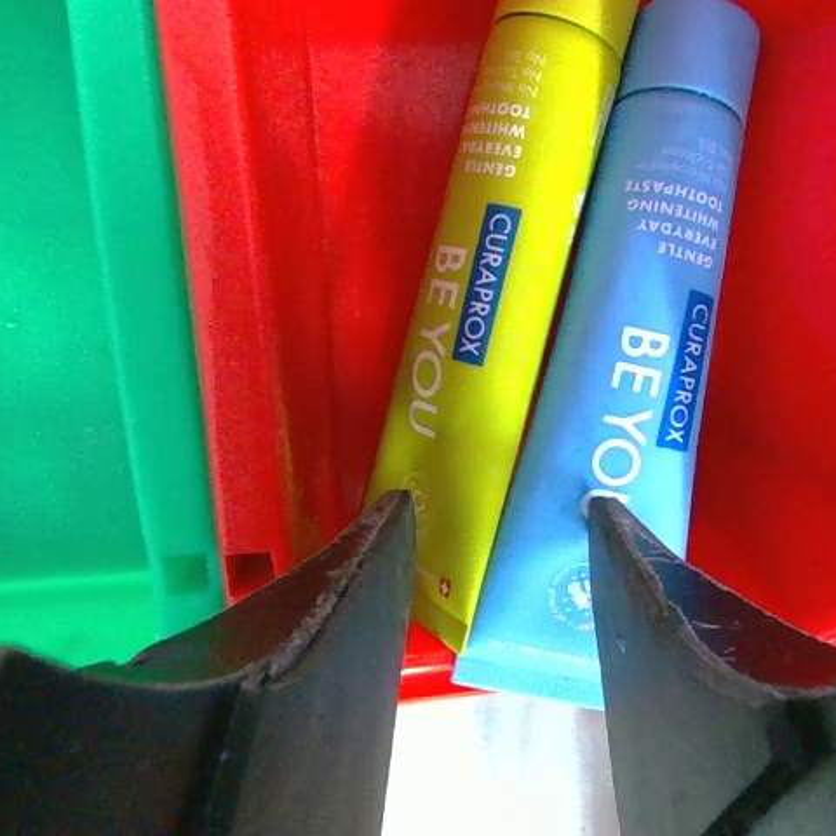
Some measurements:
What lateral correction lines the TCP up with the yellow toothpaste tube near (554,44)? Answer in millimeters.
Answer: right by 11 mm
distance from fingertips to the blue tube near (612,436)?
A. 28 mm
B. 6 mm
C. 13 mm
Answer: A.
